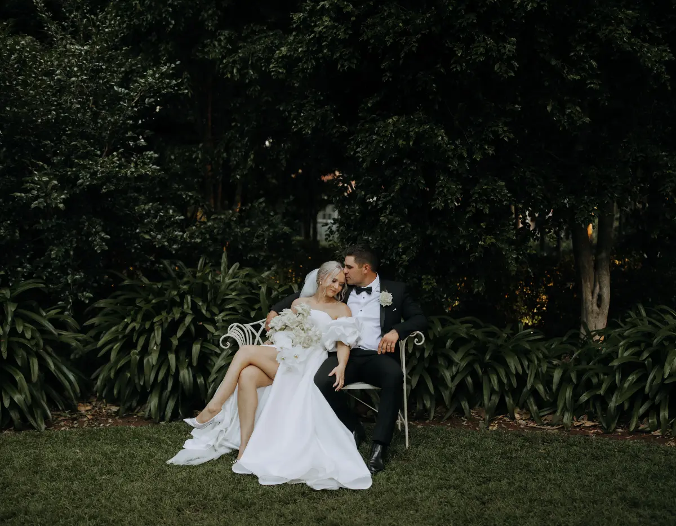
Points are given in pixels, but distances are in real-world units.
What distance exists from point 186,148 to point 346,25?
2572 millimetres

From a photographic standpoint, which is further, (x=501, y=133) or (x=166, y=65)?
(x=166, y=65)

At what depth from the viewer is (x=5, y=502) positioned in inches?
158

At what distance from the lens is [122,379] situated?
590 centimetres

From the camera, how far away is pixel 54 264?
20.8 ft

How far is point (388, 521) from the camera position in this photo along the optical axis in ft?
12.4

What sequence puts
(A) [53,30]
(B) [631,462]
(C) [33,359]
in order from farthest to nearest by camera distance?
1. (A) [53,30]
2. (C) [33,359]
3. (B) [631,462]

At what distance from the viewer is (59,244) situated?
639 centimetres

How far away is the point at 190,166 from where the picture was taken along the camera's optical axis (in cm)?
769

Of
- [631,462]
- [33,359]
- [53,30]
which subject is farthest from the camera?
[53,30]

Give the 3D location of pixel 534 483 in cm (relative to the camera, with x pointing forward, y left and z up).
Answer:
(429, -119, -134)

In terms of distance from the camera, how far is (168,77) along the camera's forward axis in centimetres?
728

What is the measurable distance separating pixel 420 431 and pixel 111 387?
2708 millimetres

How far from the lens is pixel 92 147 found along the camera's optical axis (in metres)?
6.44

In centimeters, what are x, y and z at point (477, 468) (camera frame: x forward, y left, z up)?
(460, -91, -134)

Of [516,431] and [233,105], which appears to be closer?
[516,431]

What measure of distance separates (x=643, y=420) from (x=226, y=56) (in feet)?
17.0

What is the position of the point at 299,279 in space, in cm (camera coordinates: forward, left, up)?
(842, 45, -20)

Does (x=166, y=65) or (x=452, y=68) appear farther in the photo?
(x=166, y=65)

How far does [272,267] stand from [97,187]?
195cm

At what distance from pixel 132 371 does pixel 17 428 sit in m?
0.95

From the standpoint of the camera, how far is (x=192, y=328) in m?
5.94

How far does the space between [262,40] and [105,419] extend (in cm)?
378
